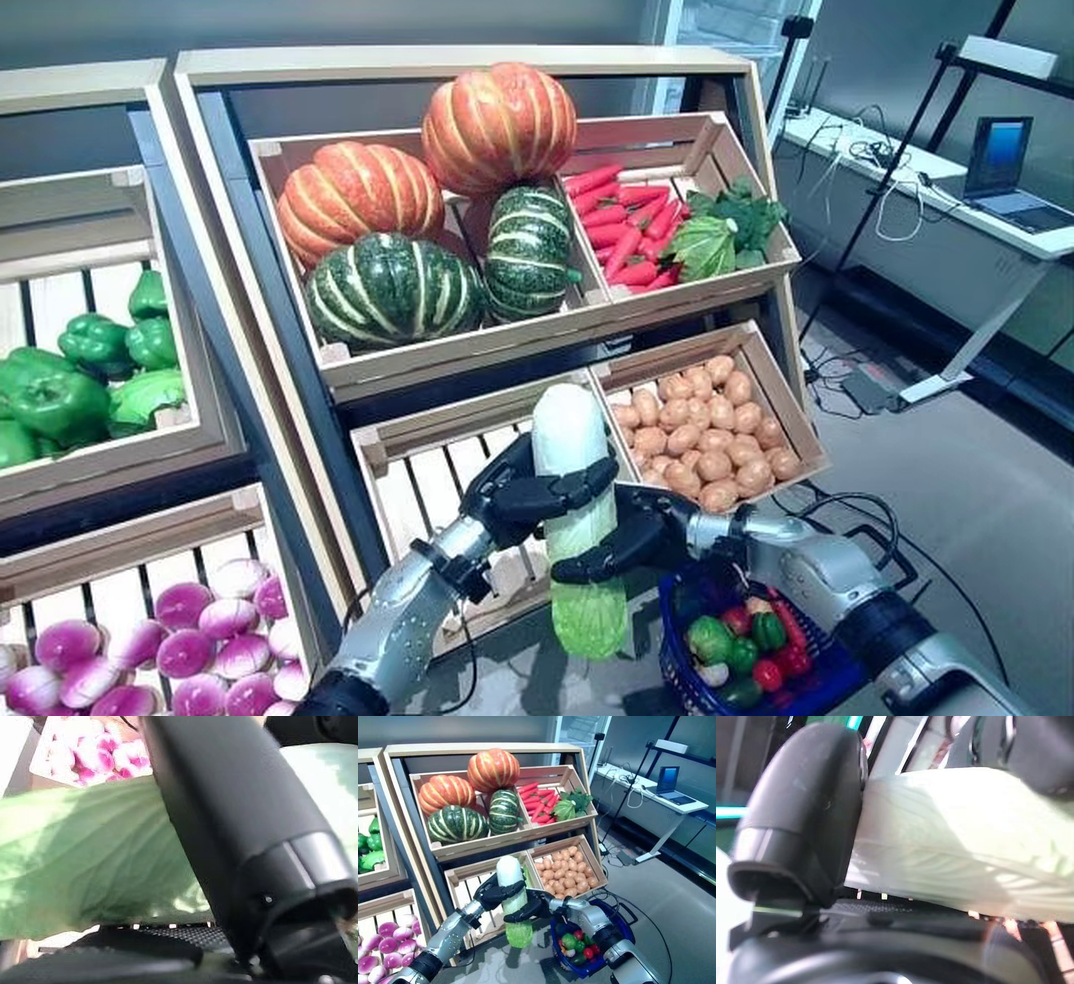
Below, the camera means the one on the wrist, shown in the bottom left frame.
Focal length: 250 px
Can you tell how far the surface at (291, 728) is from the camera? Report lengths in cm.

14.3

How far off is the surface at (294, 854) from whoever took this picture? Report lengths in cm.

5.2

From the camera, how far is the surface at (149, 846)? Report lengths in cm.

8.7

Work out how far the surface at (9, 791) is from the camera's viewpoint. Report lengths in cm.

96.6

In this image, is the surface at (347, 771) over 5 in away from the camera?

no

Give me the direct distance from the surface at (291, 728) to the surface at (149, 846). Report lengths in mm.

114

